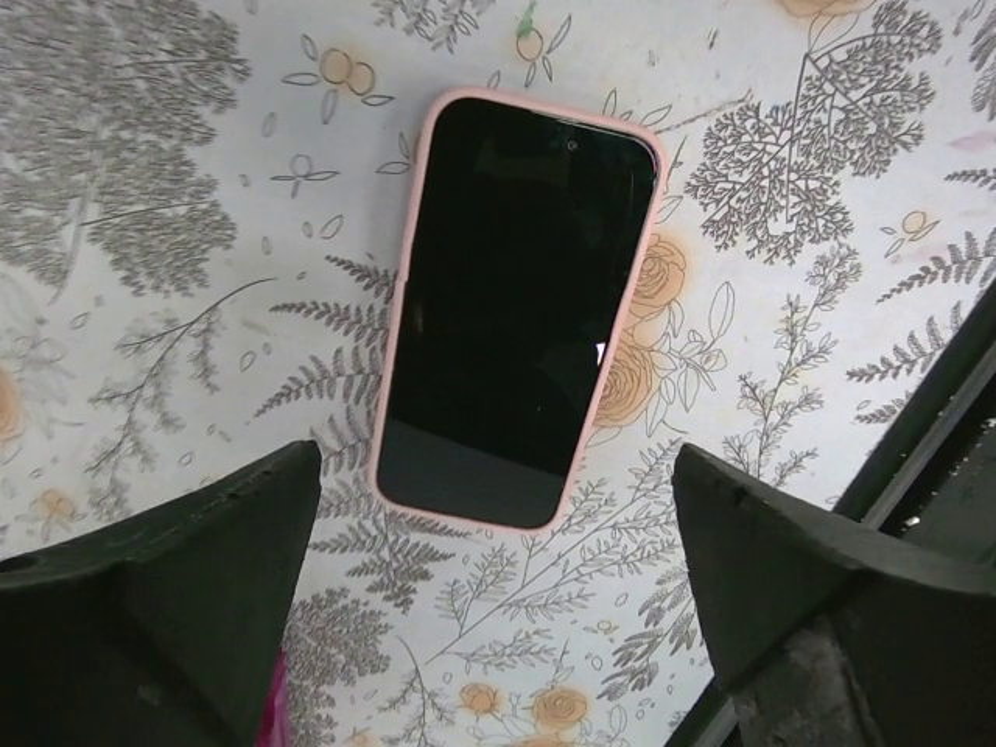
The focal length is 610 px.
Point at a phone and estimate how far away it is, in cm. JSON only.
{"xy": [531, 209], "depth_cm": 18.9}
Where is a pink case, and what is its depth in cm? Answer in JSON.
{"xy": [596, 120], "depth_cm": 18.1}
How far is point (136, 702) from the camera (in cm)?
7.5
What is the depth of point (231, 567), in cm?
10.0
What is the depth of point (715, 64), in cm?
18.2
